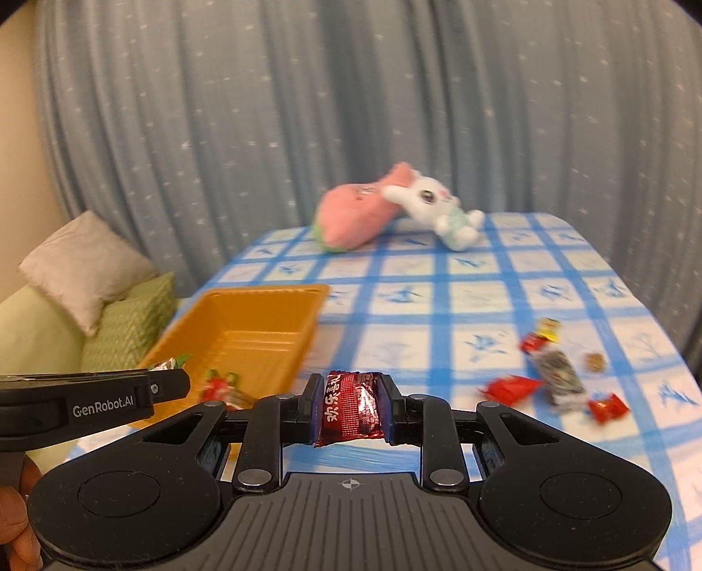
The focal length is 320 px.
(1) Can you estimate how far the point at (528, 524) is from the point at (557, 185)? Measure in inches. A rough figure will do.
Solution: 37 in
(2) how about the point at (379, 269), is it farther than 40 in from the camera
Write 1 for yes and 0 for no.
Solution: 0
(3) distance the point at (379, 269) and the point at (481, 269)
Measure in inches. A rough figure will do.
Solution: 7 in
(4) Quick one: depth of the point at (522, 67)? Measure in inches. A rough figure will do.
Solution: 23 in
